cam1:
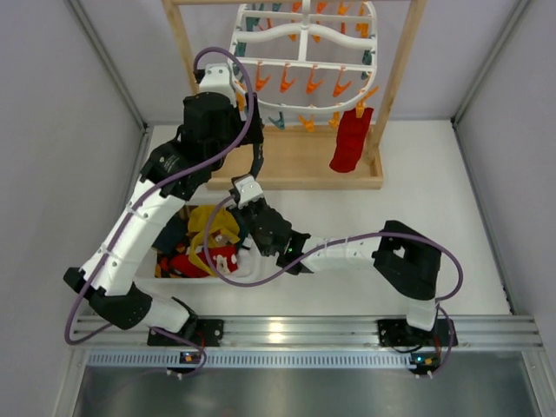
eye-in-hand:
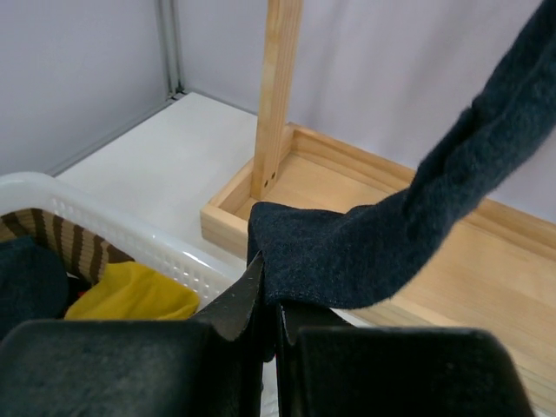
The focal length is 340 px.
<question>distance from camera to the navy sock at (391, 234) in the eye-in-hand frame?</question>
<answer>0.094 m</answer>
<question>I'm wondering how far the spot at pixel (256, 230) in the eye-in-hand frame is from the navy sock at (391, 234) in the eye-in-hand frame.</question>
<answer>0.072 m</answer>
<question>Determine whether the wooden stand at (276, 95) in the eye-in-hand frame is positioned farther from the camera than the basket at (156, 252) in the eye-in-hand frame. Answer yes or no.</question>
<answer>Yes</answer>
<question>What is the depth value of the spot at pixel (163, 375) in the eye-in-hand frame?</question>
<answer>0.031 m</answer>
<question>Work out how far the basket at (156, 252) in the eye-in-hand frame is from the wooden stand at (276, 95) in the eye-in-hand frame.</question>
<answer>0.208 m</answer>
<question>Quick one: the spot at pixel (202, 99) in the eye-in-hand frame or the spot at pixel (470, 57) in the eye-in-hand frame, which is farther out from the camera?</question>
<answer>The spot at pixel (202, 99) in the eye-in-hand frame</answer>
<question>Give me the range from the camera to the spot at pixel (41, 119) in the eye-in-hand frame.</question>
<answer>0.502 m</answer>
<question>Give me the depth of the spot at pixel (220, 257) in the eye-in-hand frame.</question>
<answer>0.413 m</answer>
